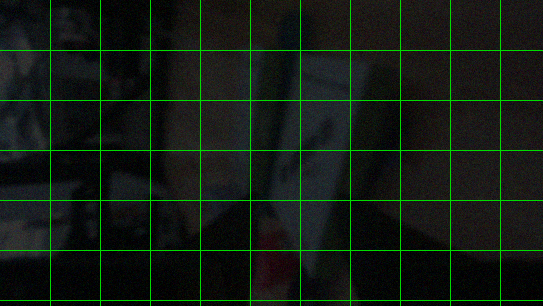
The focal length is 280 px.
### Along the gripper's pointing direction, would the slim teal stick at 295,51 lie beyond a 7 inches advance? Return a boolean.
false

